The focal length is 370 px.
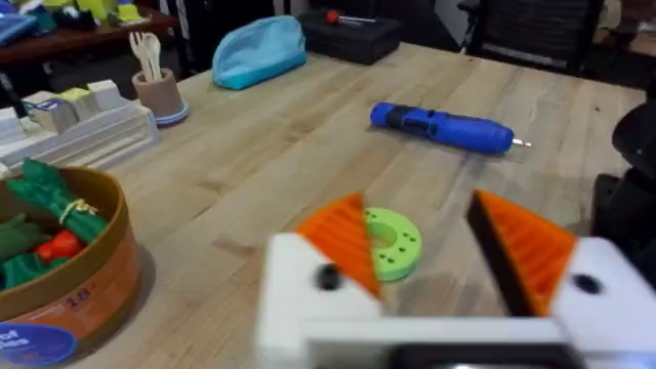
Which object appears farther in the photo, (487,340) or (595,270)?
(595,270)

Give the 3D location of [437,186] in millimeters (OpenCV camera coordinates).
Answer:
(143, -3, 475)

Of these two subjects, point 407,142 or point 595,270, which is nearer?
point 595,270

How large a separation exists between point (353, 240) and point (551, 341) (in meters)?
0.063

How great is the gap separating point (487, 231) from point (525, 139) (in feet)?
1.647

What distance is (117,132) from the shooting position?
1.638 ft

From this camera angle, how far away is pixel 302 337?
9.0cm

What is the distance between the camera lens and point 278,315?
0.098m

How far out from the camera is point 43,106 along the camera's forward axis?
0.444 meters

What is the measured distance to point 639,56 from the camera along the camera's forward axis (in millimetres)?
1396

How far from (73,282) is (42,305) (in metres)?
0.021

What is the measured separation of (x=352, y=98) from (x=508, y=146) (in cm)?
27.8

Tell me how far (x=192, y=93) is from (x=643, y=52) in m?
1.615

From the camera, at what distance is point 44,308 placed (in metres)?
0.241

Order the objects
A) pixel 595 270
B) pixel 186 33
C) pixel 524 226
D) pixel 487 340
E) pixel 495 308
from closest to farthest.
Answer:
pixel 487 340 < pixel 595 270 < pixel 524 226 < pixel 495 308 < pixel 186 33

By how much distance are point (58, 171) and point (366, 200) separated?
30.7 centimetres

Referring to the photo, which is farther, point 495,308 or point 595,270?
point 495,308

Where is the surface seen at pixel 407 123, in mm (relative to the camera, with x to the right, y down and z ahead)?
(122, -96, 554)

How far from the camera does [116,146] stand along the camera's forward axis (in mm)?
502

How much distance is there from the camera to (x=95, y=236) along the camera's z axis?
0.287 metres

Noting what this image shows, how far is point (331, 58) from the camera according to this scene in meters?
0.833

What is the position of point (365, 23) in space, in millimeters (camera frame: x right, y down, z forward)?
(91, -375, 847)

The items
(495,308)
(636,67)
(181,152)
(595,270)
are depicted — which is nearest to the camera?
(595,270)
